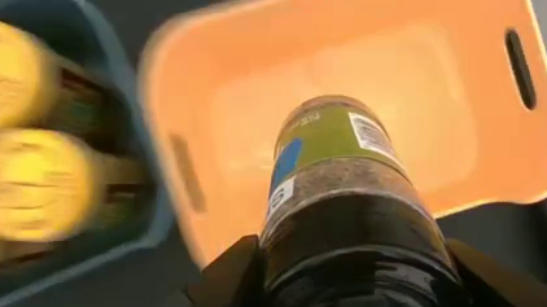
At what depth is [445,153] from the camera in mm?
285

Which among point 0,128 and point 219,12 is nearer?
point 0,128

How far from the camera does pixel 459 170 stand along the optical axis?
0.282m

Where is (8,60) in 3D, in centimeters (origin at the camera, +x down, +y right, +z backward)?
(-3.9, -11.2, -19.3)

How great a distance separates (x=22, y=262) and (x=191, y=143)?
10.7cm

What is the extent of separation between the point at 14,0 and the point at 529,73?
27.7cm

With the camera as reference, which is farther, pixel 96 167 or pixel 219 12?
pixel 219 12

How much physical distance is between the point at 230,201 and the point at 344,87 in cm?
11.1

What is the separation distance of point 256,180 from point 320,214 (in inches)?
8.27

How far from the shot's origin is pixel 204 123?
0.286 m

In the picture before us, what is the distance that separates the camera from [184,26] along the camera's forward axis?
8.92 inches

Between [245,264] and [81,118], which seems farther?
[81,118]

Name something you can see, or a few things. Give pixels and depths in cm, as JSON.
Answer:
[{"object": "orange tray", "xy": [416, 66], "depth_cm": 29.3}]

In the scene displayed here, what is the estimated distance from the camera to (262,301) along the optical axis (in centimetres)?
7.4

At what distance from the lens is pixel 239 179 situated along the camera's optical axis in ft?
0.963

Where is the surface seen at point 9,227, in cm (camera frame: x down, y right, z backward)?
(3.2, -11.3, -19.1)

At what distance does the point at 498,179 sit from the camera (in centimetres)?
24.3

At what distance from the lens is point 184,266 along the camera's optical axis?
0.295m
